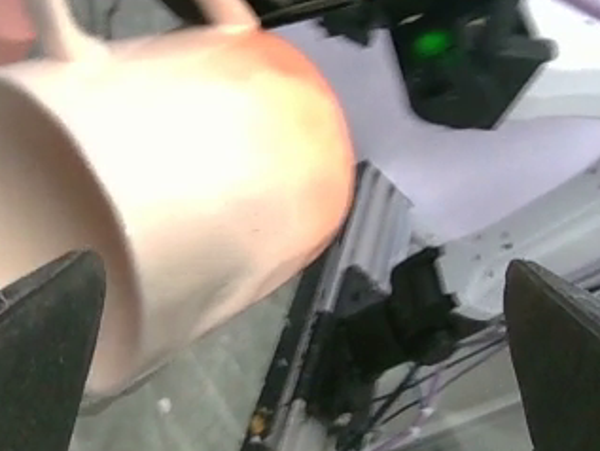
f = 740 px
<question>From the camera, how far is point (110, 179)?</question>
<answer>Relative to the camera, point (110, 179) sits at a depth of 17.6cm.</answer>
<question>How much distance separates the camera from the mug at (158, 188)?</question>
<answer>From where the picture was taken, the mug at (158, 188) is about 18.4cm away.</answer>
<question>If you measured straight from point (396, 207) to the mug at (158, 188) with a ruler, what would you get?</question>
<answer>As the crow flies, point (396, 207) to the mug at (158, 188) is 78.1cm.</answer>
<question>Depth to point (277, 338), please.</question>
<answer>In this image, the depth of point (277, 338) is roughly 67.4cm.</answer>
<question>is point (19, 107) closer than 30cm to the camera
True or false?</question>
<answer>True</answer>
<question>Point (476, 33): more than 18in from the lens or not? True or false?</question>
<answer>False</answer>
